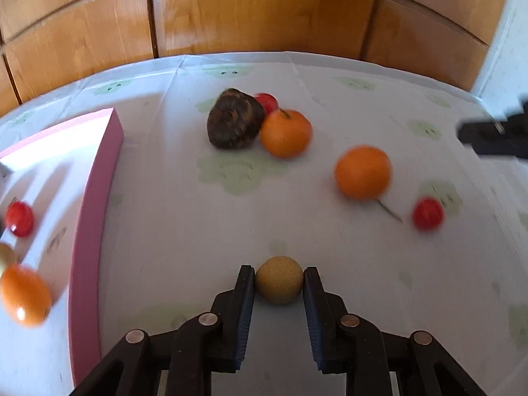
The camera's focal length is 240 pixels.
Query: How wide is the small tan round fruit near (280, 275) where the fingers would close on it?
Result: 2.4 cm.
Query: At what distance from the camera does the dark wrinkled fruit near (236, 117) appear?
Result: 17.6 cm.
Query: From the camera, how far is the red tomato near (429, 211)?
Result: 14.9 cm.
